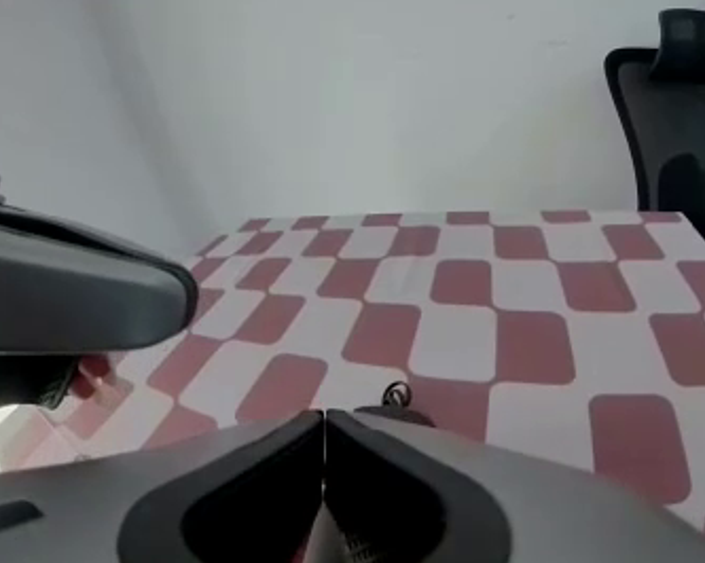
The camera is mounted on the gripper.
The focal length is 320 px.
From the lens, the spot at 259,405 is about 26.9 centimeters away.
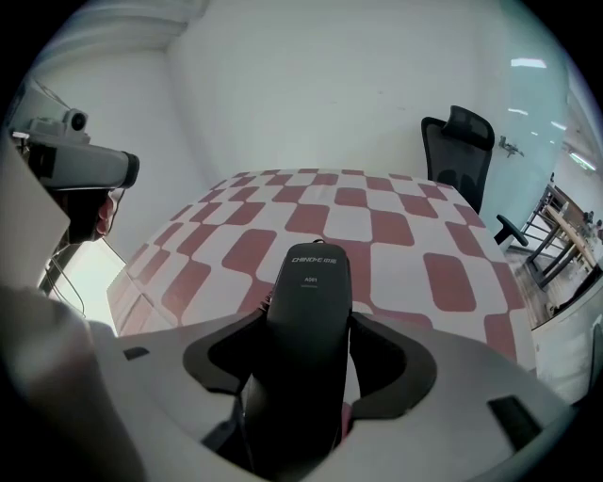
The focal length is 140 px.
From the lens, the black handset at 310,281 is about 10.2 centimeters away.
